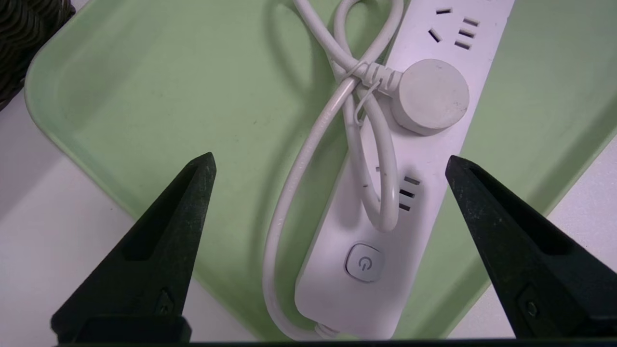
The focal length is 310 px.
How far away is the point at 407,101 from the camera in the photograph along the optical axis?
13.2 centimetres

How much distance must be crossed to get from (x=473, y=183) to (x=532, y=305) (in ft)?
0.128

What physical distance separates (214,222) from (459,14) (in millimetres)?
166

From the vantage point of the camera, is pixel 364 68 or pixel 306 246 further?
pixel 306 246

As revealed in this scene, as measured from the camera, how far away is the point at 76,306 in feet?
0.204

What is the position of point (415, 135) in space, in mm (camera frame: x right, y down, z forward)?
(50, -19, 145)

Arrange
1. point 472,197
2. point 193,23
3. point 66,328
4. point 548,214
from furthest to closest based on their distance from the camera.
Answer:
point 193,23 > point 548,214 > point 472,197 > point 66,328

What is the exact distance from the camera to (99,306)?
0.205 feet

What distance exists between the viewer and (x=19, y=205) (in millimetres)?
180

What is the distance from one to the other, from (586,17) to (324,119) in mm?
175

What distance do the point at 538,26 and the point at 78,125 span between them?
27.7cm

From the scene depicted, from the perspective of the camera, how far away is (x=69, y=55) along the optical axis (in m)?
0.182

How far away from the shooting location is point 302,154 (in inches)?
5.66

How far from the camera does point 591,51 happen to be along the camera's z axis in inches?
7.05

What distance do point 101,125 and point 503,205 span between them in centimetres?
20.5

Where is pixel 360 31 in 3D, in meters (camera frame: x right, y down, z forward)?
(0.031, -0.086, 0.184)

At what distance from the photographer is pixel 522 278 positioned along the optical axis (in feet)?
0.260

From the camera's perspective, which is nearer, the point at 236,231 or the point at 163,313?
the point at 163,313

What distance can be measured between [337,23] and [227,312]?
0.568ft

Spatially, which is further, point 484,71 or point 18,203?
point 18,203

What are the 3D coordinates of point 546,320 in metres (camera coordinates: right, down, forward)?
(0.056, 0.034, 0.072)

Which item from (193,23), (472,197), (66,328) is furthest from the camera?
(193,23)

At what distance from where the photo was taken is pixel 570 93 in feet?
0.579
